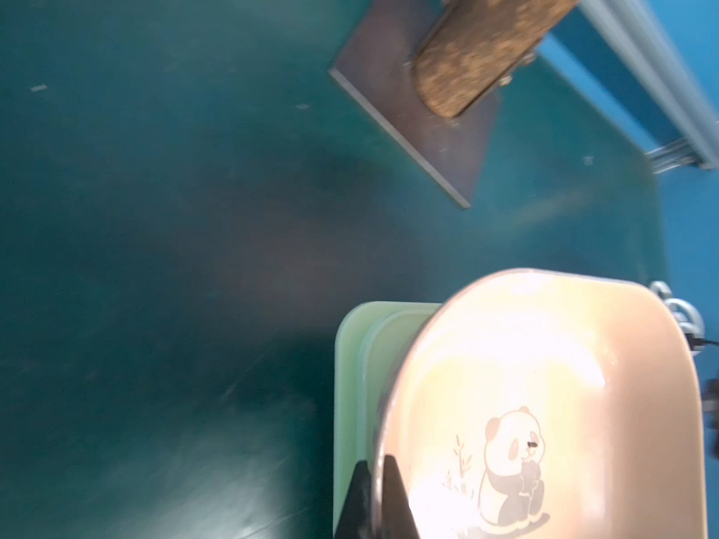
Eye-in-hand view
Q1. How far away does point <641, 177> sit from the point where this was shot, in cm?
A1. 52.1 cm

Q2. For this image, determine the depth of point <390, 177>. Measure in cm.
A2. 22.4 cm

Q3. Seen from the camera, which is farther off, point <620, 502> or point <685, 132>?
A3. Point <685, 132>

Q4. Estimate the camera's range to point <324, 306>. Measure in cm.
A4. 18.0 cm

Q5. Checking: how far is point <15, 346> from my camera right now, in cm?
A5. 11.8 cm

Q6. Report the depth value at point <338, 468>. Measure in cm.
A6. 10.5 cm

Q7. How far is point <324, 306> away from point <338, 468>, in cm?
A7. 8.9 cm

